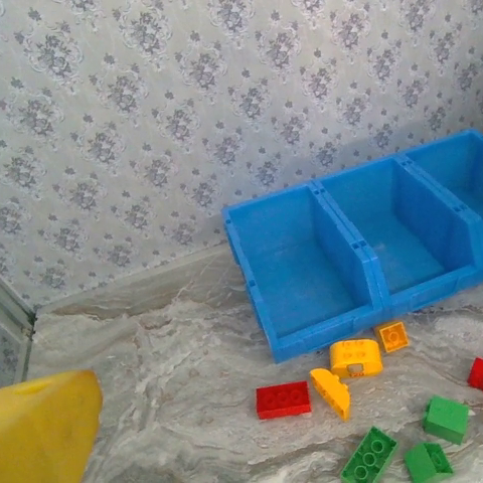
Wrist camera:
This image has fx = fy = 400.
Input: To get the blue bin at (x=348, y=251) more centred, should the arm rotate the camera a bit left?
1. yes
2. no
Output: 2
Input: Should a person facing the camera turn left to look at the blue bin at (x=348, y=251)?
1. yes
2. no
Output: 1
